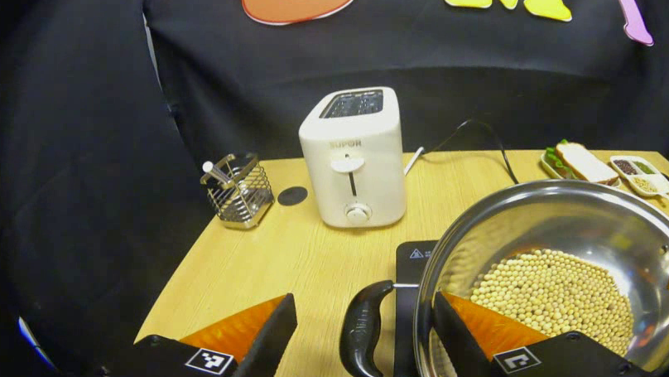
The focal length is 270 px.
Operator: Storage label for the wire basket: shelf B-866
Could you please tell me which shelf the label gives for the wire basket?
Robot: The label gives shelf B-866.
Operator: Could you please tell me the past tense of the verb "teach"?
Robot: Taught
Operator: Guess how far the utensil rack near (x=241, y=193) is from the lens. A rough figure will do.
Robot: 0.36 meters
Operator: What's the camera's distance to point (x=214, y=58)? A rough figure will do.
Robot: 0.49 meters
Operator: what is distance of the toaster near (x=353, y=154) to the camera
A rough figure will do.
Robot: 0.28 meters
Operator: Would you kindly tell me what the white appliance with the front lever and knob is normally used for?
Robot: Toasting bread
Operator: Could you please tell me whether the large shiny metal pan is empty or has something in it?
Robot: It has something in it
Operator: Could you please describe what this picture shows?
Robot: A wooden table holds a white toaster, a wire basket, a large metal pan of pale yellow beans and some small trays of food, with dark fabric behind.
